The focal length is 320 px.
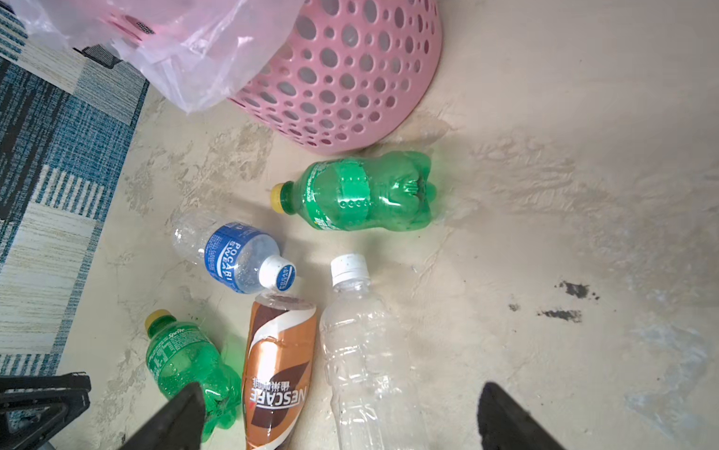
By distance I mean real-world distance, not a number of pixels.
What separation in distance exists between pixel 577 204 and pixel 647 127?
0.063m

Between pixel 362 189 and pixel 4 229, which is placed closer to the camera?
pixel 362 189

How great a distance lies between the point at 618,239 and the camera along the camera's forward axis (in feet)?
0.704

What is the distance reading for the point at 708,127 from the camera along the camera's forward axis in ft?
0.686

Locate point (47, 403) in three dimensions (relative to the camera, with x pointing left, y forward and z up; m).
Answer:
(0.236, 0.225, -0.126)

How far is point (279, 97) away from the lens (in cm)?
23.8

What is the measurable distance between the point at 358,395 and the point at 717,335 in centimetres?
20.1

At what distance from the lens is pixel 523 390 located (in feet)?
0.707

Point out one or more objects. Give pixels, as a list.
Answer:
- plain clear bottle [374, 387]

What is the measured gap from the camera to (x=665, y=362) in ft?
0.622

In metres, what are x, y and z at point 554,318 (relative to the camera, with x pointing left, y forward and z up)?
(-0.129, 0.218, -0.058)

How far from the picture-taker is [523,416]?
3.17 inches

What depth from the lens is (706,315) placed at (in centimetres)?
18.7

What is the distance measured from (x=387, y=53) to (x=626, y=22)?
177mm

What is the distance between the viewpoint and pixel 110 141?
649 mm

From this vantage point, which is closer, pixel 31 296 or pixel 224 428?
pixel 224 428

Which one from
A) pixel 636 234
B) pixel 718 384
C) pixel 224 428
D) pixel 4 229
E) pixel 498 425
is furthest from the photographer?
pixel 4 229

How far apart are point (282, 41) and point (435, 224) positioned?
17.4 centimetres
